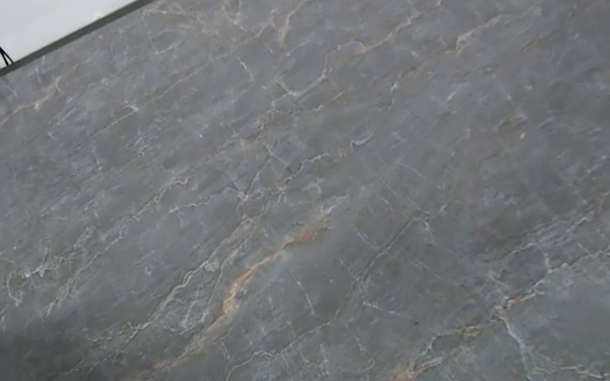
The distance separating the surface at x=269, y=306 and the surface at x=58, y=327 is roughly 15.7 cm.
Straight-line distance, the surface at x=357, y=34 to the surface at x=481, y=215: 16.0 cm.
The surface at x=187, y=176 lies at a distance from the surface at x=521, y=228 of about 22.4 cm.
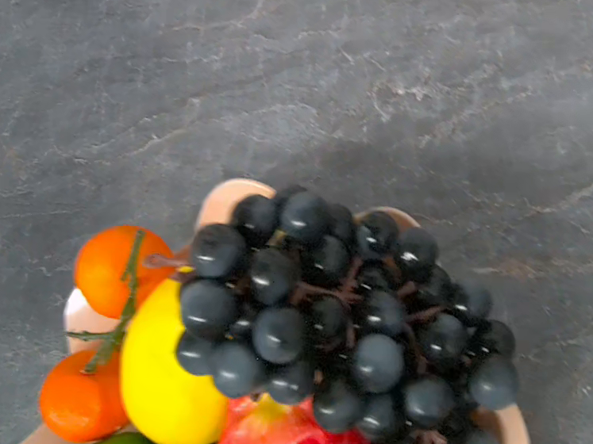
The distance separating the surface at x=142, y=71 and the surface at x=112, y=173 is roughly 8.3 cm.
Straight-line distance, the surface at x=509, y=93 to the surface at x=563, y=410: 16.8 cm.
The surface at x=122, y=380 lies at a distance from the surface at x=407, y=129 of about 19.7 cm.
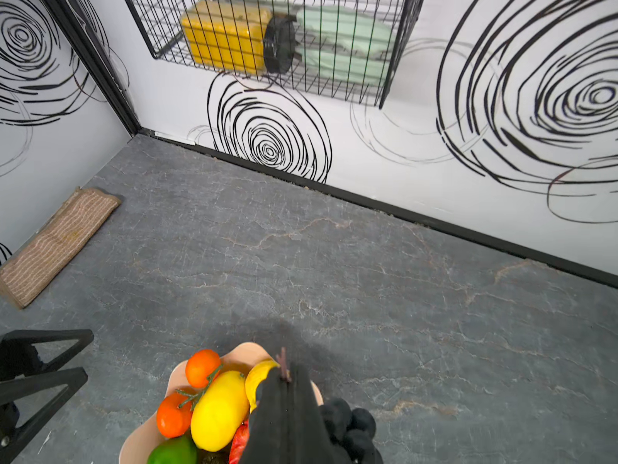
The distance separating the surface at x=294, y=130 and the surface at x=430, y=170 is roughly 26.9 cm.
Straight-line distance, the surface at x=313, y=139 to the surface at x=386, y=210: 20.3 cm.
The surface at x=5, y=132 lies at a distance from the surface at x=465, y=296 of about 91.2 cm.
